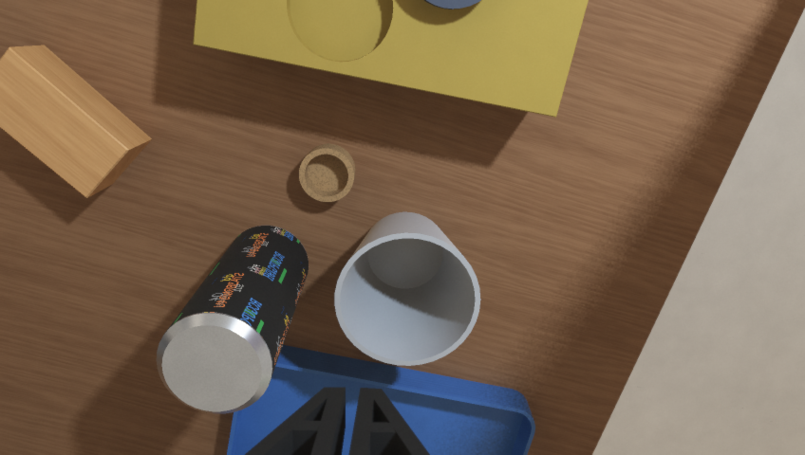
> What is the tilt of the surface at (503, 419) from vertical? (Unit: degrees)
around 90°
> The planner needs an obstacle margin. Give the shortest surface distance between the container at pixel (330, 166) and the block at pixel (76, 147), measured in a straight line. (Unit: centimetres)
around 9.4cm
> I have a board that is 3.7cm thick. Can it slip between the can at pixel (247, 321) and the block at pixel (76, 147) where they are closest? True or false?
true
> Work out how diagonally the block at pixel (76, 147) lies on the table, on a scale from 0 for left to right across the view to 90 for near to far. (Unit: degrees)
around 45°
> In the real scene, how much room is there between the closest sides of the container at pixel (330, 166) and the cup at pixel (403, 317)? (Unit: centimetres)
around 2.6cm
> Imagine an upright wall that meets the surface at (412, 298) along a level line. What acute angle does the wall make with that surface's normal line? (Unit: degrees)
around 81°
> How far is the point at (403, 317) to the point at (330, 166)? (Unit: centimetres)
around 10.5cm
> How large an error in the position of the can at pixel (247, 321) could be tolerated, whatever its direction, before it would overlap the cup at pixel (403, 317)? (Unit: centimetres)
around 2.4cm
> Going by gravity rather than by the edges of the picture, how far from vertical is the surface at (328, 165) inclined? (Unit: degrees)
around 90°
